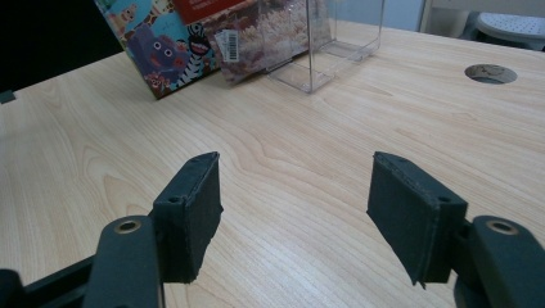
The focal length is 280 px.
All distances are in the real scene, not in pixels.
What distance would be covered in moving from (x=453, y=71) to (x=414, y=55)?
6.0 cm

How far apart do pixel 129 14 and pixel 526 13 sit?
4.775ft

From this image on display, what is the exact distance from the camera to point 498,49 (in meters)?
0.360

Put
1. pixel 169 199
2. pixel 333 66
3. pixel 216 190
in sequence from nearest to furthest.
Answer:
pixel 169 199 → pixel 216 190 → pixel 333 66

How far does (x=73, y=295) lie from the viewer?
6.1 centimetres

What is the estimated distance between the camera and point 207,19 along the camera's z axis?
34.4 centimetres

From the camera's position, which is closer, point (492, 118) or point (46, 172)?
point (492, 118)

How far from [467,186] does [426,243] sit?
0.175m

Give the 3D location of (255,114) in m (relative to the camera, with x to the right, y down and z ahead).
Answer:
(-0.019, -0.045, 0.319)

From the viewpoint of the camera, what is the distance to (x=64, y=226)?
0.763 feet

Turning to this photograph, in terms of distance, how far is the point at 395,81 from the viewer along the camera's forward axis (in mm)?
335

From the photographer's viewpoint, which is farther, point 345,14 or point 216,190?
point 345,14

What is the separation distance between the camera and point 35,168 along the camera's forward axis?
29.9 centimetres

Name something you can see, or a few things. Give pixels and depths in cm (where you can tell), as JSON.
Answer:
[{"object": "cartoon-animal book", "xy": [160, 39], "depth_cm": 36.6}, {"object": "clear plastic holder", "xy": [334, 44]}, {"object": "barcoded book", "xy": [257, 32], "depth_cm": 37.0}]

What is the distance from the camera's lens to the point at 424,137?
0.837 ft

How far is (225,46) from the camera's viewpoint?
0.358 metres

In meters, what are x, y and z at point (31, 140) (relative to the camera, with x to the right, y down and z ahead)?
(-0.298, -0.017, 0.344)

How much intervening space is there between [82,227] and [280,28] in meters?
0.324
